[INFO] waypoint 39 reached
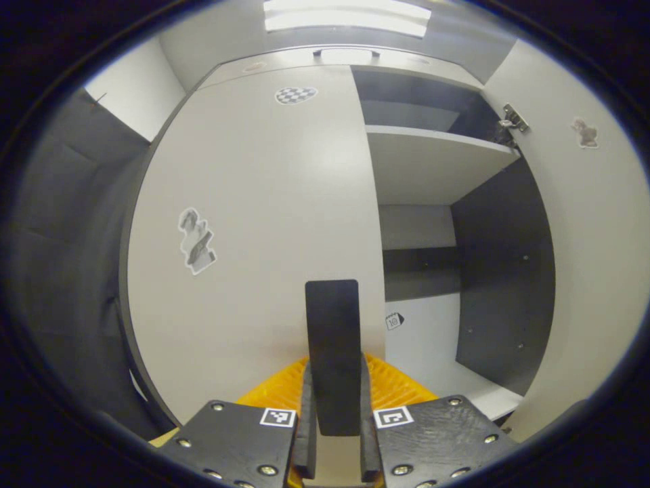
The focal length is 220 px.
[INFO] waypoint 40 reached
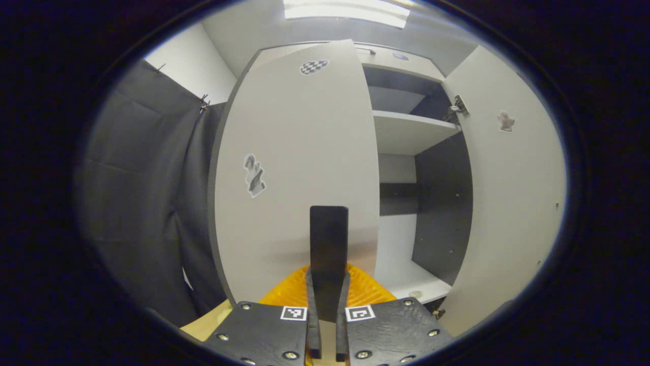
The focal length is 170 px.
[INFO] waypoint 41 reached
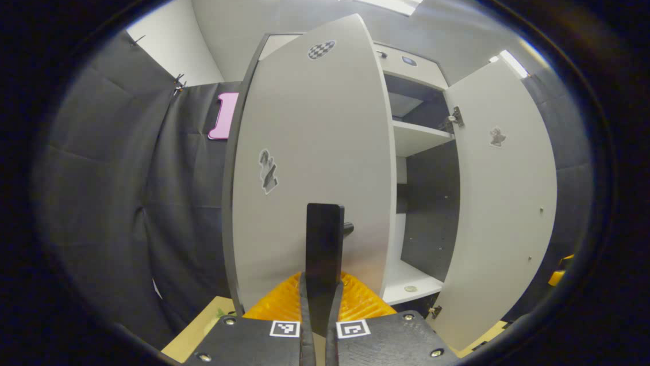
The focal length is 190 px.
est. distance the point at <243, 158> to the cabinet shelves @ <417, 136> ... 40.7 centimeters
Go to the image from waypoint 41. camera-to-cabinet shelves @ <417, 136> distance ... 41.7 centimeters
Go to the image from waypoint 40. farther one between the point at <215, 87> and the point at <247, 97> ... the point at <215, 87>
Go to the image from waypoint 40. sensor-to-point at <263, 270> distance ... 19.4 centimeters
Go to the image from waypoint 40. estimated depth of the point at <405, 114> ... 26.8 centimeters
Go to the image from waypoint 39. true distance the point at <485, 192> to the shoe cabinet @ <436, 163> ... 14.1 centimeters
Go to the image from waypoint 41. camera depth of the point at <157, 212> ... 61.9 centimeters
